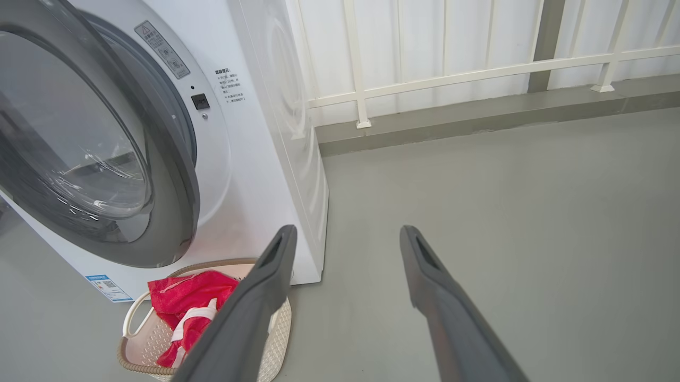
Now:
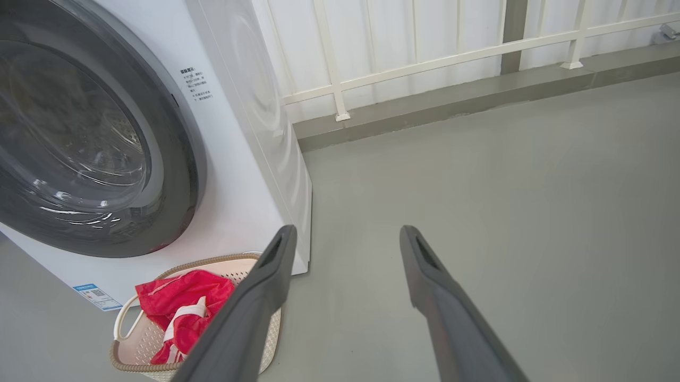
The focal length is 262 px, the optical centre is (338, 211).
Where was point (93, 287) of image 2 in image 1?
[105, 278]
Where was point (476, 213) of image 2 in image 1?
[499, 235]
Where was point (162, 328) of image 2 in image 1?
[171, 327]
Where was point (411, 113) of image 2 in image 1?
[434, 125]
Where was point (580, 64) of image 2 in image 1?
[611, 88]
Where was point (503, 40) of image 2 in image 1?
[534, 58]
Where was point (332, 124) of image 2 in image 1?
[353, 131]
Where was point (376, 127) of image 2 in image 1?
[397, 137]
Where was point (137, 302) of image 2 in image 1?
[148, 298]
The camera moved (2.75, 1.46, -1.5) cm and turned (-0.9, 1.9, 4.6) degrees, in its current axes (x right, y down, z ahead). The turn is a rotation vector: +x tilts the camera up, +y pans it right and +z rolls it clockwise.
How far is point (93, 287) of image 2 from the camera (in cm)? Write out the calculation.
In image 1: (105, 278)
Lens distortion: small
With the camera's turn undone = (105, 278) rotated by (0.9, -1.9, -4.6) degrees = (96, 295)
Parallax in y = 295 − 287 = 8 px, too small to triangulate
Estimated depth ≈ 66.7 cm
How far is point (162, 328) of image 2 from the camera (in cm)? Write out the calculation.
In image 1: (171, 327)
Lens distortion: small
With the camera's turn undone = (171, 327) rotated by (0.9, -1.9, -4.6) degrees = (170, 338)
Parallax in y = 338 − 328 = 10 px
Pixels from centre = 338 − 211 = 127 px
Depth = (focal length × move down − pixels from centre × move ahead) ÷ parallax = (262 × 1.46 − 127 × (-1.5)) ÷ 10 = (382.52 − (-190.5)) ÷ 10 = 573.02 ÷ 10 = 57.3 cm
